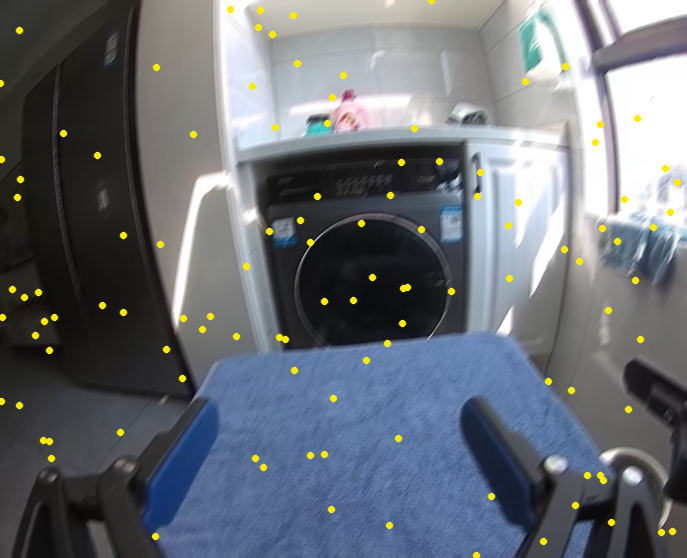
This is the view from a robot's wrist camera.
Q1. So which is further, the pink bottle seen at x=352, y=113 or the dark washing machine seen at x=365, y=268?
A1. The pink bottle

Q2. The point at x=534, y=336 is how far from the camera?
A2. Approx. 40.6 inches

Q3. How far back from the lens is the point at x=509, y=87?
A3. Approx. 43.5 inches

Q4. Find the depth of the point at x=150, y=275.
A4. Approx. 38.9 inches

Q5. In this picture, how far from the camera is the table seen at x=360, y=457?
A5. Approx. 13.2 inches

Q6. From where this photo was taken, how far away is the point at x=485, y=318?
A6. Approx. 40.1 inches

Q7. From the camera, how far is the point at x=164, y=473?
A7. Approx. 2.5 inches

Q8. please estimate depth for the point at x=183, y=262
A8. Approx. 36.2 inches

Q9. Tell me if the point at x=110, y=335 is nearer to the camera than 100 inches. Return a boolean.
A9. True

